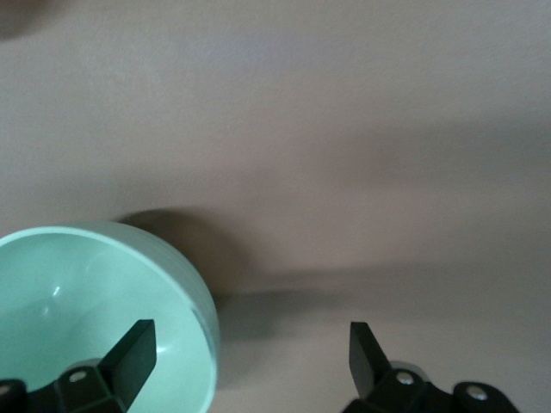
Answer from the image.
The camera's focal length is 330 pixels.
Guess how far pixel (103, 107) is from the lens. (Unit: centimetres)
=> 18.8 centimetres from the camera.
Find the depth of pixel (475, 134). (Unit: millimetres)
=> Around 168 millimetres.
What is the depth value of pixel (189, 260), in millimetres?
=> Its depth is about 211 millimetres.
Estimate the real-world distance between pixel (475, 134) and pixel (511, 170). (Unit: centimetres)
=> approx 2.8 centimetres
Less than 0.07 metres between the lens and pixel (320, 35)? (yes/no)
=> No.
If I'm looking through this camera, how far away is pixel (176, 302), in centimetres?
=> The camera is 21.7 centimetres from pixel (176, 302).
